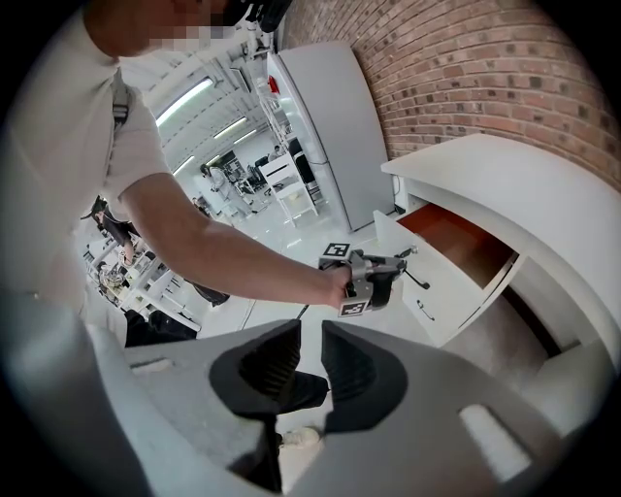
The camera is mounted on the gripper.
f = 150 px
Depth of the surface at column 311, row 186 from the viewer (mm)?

2202

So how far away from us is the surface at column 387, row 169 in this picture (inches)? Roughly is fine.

12

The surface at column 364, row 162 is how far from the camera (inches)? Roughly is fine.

41

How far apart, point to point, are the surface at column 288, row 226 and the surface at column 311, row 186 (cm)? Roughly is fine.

74

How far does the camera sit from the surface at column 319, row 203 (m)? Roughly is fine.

2.24

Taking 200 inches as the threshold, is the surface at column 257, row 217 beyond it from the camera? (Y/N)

N

